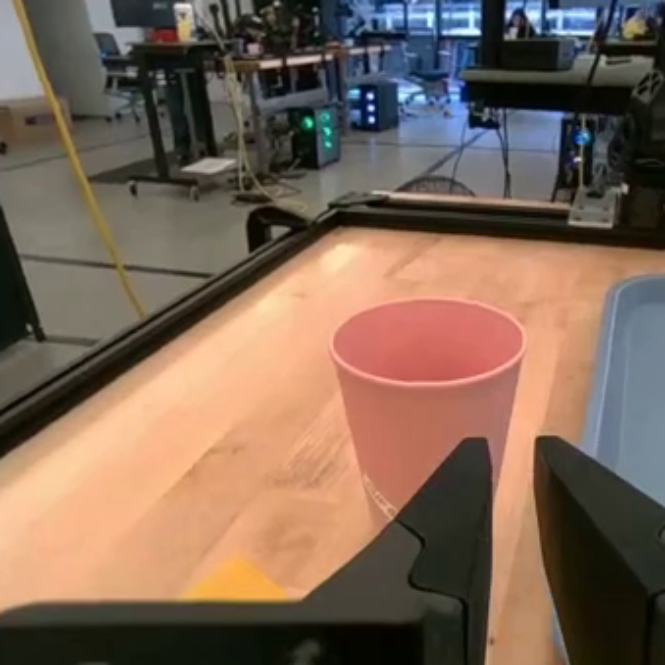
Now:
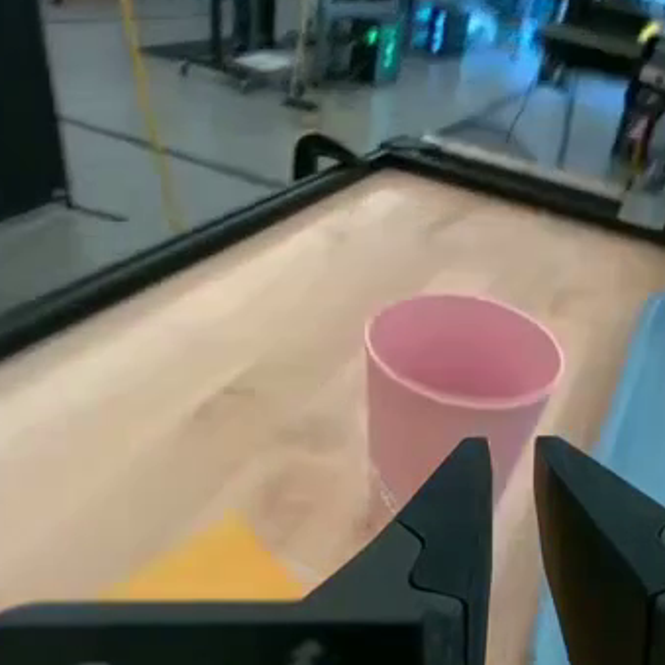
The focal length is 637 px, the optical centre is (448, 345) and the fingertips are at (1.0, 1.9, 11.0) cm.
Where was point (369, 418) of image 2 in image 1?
[351, 431]
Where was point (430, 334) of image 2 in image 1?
[395, 334]
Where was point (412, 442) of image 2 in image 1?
[395, 437]
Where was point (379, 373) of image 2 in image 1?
[349, 376]
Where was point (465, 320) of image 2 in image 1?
[427, 318]
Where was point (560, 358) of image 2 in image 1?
[522, 332]
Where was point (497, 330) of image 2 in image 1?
[459, 321]
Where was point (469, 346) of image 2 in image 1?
[436, 343]
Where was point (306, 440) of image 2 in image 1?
[299, 480]
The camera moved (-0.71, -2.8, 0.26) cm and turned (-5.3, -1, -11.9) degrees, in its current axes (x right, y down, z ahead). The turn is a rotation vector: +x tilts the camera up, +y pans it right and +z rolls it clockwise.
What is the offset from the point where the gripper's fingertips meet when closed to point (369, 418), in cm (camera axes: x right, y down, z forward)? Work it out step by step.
Match in image 1: (351, 431)
Lens distortion: small
With the camera's turn undone = (351, 431) rotated by (5.3, 1, 11.9) degrees = (353, 351)
Parallax in y = 351 - 418 = -67 px
Pixels from centre = 351 - 345 = 6 px
Depth = (focal length * move down - pixels from centre * move ahead) / parallax = (637 * (-2.8) - 6 * 0.26) / (-67) = (-1783.6 - 1.56) / (-67) = -1785.16 / (-67) = 26.6 cm
Right of the camera = (x - centre x) * depth / focal length = (369 - 448) * 26.6 / 637 = -3.3 cm
Down from the camera = (y - centre y) * depth / focal length = (418 - 345) * 26.6 / 637 = 3.0 cm
Offset = (right, down, depth) - fingertips = (-3.3, 3.0, 26.6) - (1.0, 1.9, 11.0) = (-4.3, 1.1, 15.6) cm
Would closing now pinch that exact spot? no
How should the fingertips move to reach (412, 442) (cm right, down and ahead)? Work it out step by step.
Match in image 1: (395, 437)
Lens distortion: small
With the camera's turn undone = (395, 437) rotated by (5.3, 1, 11.9) degrees = (395, 366)
Parallax in y = 366 - 442 = -76 px
Pixels from centre = 366 - 345 = 21 px
Depth = (focal length * move down - pixels from centre * move ahead) / parallax = (637 * (-2.8) - 21 * 0.26) / (-76) = (-1783.6 - 5.46) / (-76) = -1789.06 / (-76) = 23.5 cm
Right of the camera = (x - centre x) * depth / focal length = (412 - 448) * 23.5 / 637 = -1.3 cm
Down from the camera = (y - centre y) * depth / focal length = (442 - 345) * 23.5 / 637 = 3.6 cm
Offset = (right, down, depth) - fingertips = (-1.3, 3.6, 23.5) - (1.0, 1.9, 11.0) = (-2.3, 1.7, 12.5) cm
Would closing now pinch that exact spot? no
